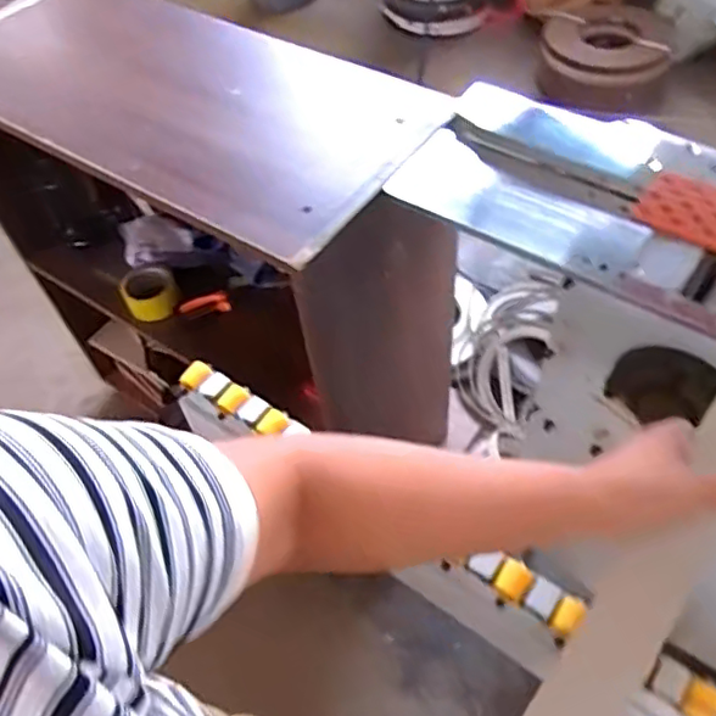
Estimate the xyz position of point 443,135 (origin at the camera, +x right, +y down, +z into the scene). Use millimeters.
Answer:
(104, -270, 840)

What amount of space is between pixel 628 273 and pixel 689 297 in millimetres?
62

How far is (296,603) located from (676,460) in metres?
1.02

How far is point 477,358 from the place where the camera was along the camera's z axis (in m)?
1.59

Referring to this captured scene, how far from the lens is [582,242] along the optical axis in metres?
0.72

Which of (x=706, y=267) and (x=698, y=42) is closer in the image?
(x=706, y=267)

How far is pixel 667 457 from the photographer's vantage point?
1.609ft

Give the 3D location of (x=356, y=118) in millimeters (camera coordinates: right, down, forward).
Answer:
(-2, -305, 881)

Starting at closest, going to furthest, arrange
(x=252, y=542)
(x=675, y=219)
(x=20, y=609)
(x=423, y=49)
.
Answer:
1. (x=20, y=609)
2. (x=252, y=542)
3. (x=675, y=219)
4. (x=423, y=49)

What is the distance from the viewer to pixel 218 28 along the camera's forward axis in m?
1.03

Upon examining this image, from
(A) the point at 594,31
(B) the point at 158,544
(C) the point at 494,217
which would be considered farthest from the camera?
(A) the point at 594,31

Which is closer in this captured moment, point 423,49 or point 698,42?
point 698,42

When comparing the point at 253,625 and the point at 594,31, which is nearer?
the point at 253,625

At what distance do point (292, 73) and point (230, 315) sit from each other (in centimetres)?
42.5

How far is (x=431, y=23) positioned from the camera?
2540 millimetres

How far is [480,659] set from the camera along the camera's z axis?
1.26 meters

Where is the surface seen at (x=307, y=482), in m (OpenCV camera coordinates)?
(-0.028, 0.070, 0.386)

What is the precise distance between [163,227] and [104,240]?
151 millimetres

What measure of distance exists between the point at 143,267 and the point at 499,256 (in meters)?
0.97

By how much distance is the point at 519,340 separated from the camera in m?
1.52

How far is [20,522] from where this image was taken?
0.21 metres

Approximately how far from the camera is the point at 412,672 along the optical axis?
1277 mm

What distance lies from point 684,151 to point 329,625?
40.42 inches
